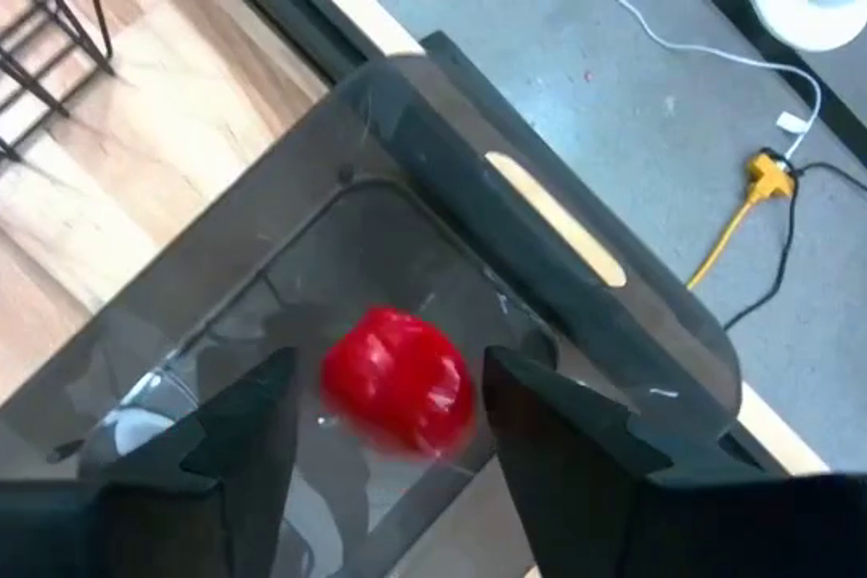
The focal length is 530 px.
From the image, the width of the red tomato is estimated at twenty-nine millimetres.
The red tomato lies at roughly ninety-seven millimetres from the camera.
